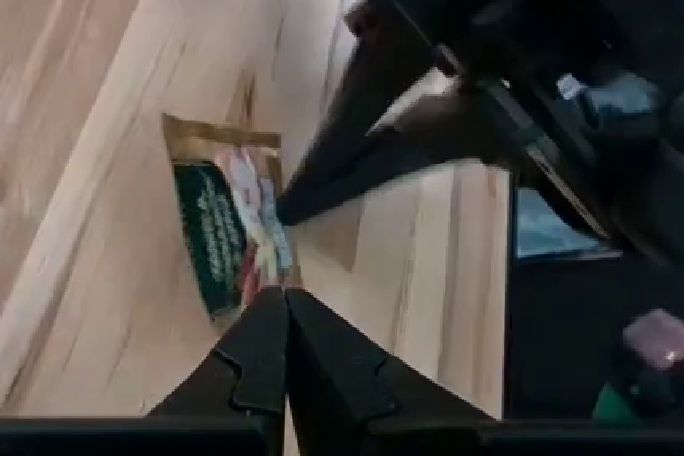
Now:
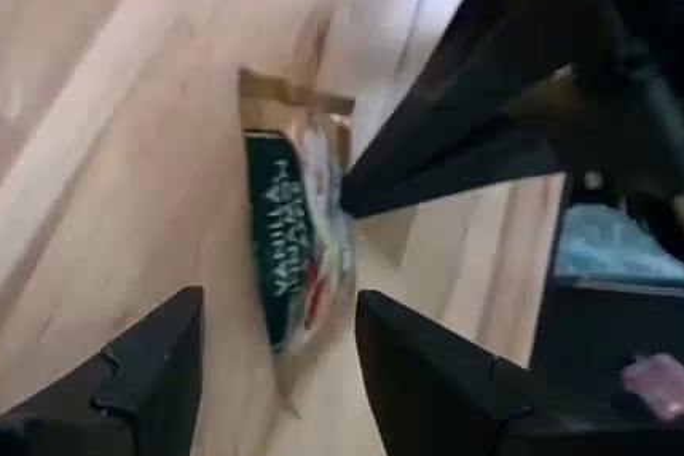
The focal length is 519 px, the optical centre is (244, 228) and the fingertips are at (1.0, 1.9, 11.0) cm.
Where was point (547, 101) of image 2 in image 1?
[422, 112]
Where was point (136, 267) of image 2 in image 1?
[130, 295]
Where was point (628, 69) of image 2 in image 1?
[470, 79]
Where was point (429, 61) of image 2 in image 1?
[335, 96]
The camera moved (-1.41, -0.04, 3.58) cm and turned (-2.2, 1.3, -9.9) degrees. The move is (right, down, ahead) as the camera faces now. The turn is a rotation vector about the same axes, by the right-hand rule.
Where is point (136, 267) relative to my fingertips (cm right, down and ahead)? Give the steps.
In image 1: (130, 295)
Lens distortion: small
Without the rotation = (130, 295) rotated by (2.2, -1.3, 9.9) degrees = (110, 254)
Parallax in x = 110 − 136 = -26 px
Pixels from centre = 110 − 244 = -134 px
Depth = (focal length × move right − pixels from centre × move ahead) / parallax = (519 × (-1.41) − (-134) × 3.58) / (-26) = (-731.79 − (-479.72)) / (-26) = -252.07 / (-26) = 9.7 cm
Right of the camera = (x − centre x) × depth / focal length = (136 − 244) × 9.7 / 519 = -2.0 cm
Down from the camera = (y − centre y) × depth / focal length = (267 − 228) × 9.7 / 519 = 0.7 cm
From the fingertips = (right, down, depth) − fingertips = (-2.0, 0.7, 9.7) − (1.0, 1.9, 11.0) = (-3.0, -1.2, -1.3) cm
Would the fingertips close on that exact spot? maybe
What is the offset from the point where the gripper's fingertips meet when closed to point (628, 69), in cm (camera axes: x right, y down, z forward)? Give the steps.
In image 1: (470, 79)
Lens distortion: small
Without the rotation = (470, 79) rotated by (2.2, -1.3, 9.9) degrees = (482, 99)
Parallax in x = 482 − 628 = -146 px
Pixels from centre = 482 − 244 = 238 px
Depth = (focal length × move right − pixels from centre × move ahead) / parallax = (519 × (-1.41) − 238 × 3.58) / (-146) = (-731.79 − 852.04) / (-146) = -1583.83 / (-146) = 10.8 cm
Right of the camera = (x − centre x) × depth / focal length = (628 − 244) × 10.8 / 519 = 8.0 cm
Down from the camera = (y − centre y) × depth / focal length = (69 − 228) × 10.8 / 519 = -3.3 cm
From the fingertips = (right, down, depth) − fingertips = (8.0, -3.3, 10.8) − (1.0, 1.9, 11.0) = (7.0, -5.2, -0.2) cm
Would the fingertips close on that exact spot? no
